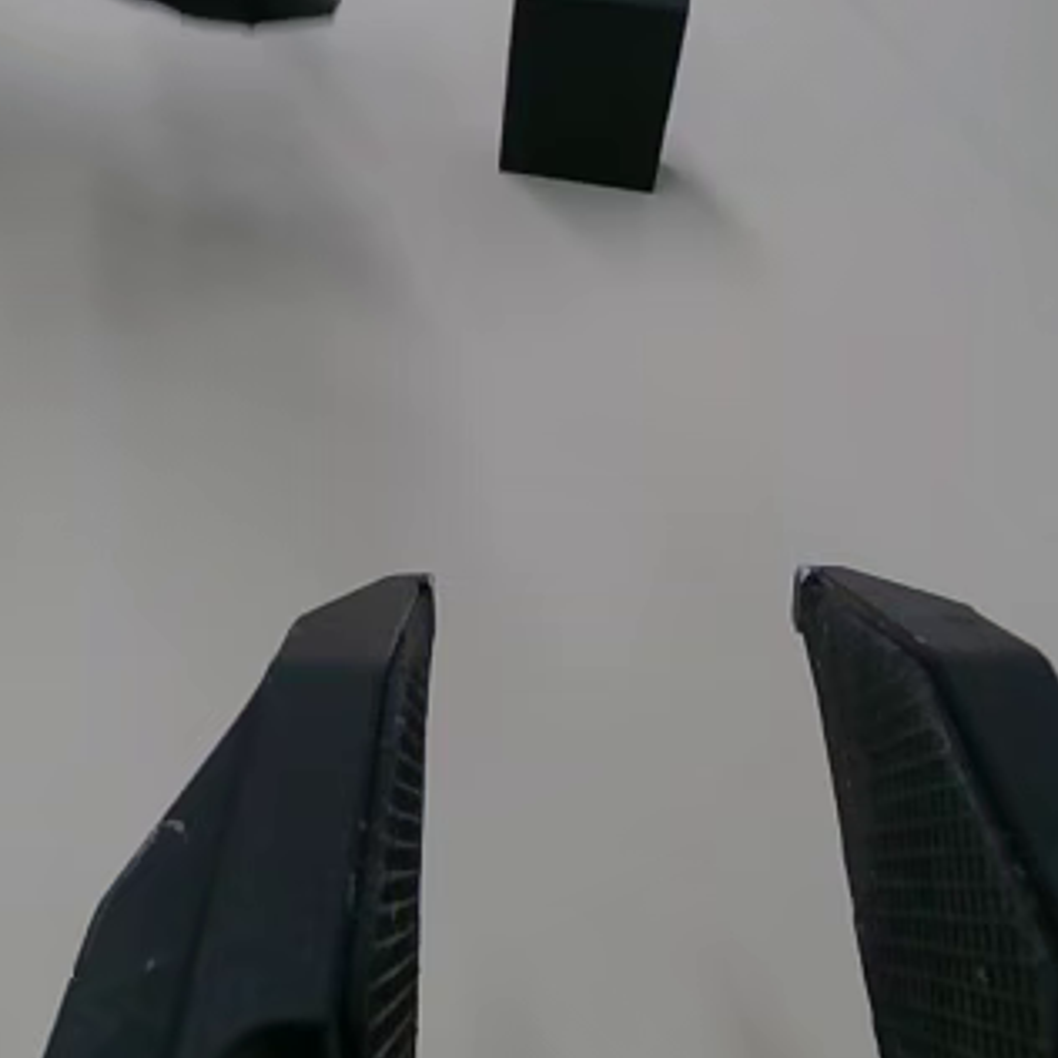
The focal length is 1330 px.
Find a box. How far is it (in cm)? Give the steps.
Position in the image: (590, 71)
Opposite edges: (511, 62), (673, 85)
Span in pixels = sqrt((673 - 511)^2 + (85 - 62)^2) = 164 px
Physical span ≈ 4.2 cm
Depth = focal length * physical span / span in pixels = 1330 * 4.2 / 164 = 34.1 cm
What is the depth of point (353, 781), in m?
0.07
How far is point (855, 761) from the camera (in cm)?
8.8
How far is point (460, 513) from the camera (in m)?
0.28
